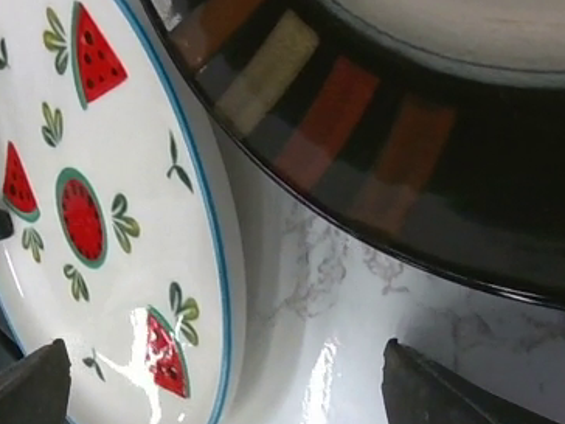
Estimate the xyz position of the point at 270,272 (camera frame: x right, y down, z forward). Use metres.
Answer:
(-0.004, 0.018, 0.179)

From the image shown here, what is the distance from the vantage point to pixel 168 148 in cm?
18.8

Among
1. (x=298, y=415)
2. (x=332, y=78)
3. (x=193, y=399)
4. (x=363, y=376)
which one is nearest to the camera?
(x=332, y=78)

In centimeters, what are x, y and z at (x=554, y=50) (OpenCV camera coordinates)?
(4.2, -2.5, 10.0)

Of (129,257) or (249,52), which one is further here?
(129,257)

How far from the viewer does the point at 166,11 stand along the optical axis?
145mm

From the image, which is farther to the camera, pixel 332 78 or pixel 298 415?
pixel 298 415

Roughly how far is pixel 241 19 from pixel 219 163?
1.66 inches

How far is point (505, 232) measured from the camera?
10.0 centimetres

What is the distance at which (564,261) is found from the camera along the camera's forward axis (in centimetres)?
9.3

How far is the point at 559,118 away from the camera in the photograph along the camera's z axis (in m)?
0.097

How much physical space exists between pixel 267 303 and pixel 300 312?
0.013m

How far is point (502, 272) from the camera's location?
0.324 ft

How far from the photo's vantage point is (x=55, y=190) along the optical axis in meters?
0.257

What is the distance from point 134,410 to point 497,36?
0.201 m

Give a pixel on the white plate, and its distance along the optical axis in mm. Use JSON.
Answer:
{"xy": [100, 165], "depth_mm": 223}

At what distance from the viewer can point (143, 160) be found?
201mm
